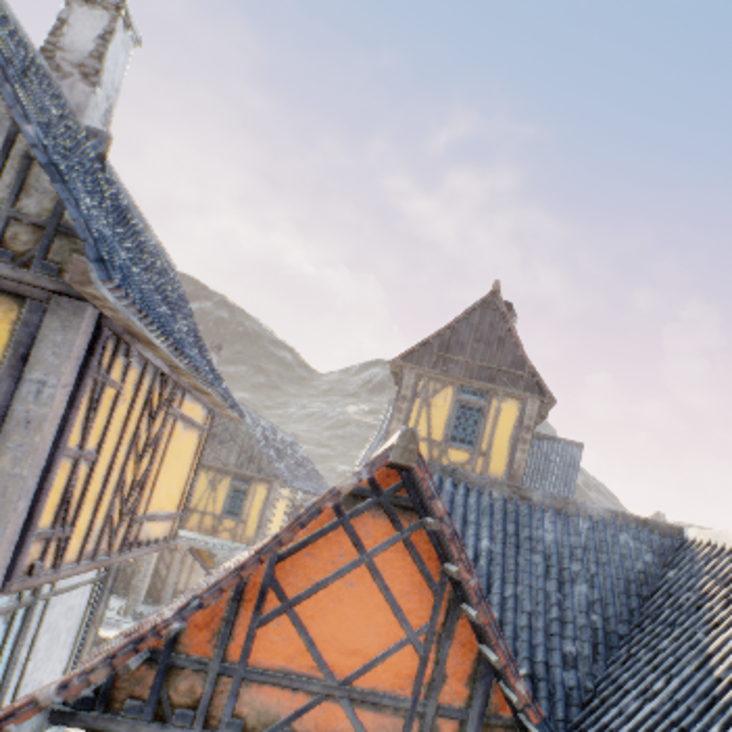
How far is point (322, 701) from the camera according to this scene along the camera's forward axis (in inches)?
237

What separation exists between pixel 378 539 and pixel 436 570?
0.65 metres

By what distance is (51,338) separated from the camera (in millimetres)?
7422

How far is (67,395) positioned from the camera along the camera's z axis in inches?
298

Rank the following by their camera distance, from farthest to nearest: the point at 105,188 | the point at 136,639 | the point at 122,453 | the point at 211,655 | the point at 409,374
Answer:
the point at 409,374 > the point at 105,188 > the point at 122,453 > the point at 211,655 > the point at 136,639

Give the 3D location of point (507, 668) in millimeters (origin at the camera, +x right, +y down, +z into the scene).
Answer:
(1252, 2657, 5507)

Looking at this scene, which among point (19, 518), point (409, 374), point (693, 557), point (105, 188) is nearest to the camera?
point (19, 518)

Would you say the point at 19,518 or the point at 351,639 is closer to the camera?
the point at 351,639

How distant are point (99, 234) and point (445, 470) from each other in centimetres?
488

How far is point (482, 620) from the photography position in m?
5.56

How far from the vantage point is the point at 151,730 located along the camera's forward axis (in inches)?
233

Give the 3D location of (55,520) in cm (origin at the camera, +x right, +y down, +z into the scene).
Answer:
(-331, 176, 799)

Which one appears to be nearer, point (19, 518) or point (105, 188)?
point (19, 518)

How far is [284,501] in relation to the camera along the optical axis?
31037mm

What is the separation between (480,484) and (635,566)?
2381 mm

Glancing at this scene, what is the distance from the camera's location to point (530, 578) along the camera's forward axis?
793cm

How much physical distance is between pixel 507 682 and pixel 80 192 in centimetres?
632

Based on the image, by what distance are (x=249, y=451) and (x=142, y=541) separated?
17796 mm

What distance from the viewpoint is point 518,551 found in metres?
8.27

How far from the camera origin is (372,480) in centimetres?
643

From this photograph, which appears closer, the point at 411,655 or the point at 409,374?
the point at 411,655

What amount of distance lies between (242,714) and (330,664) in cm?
84

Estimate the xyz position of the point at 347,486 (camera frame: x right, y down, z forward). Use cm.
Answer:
(-11, 105, 569)
